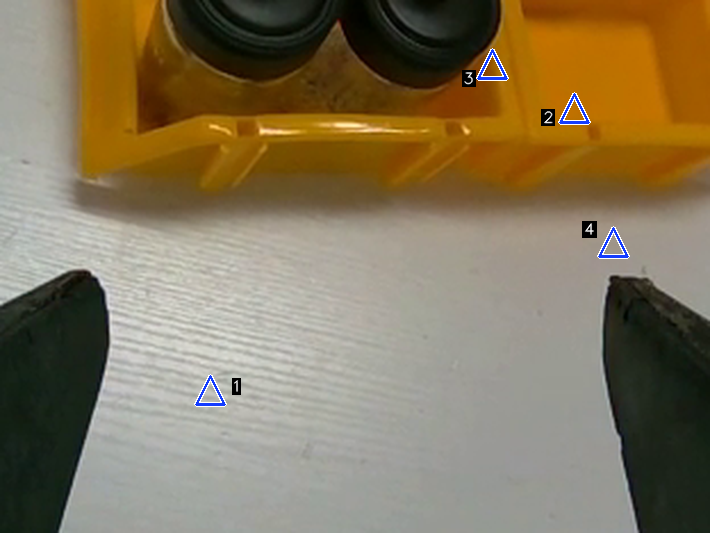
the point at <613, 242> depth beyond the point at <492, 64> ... 0.095m
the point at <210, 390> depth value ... 0.387m
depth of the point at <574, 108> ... 0.489m
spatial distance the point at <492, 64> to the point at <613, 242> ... 0.144m
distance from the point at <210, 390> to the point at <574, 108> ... 0.253m
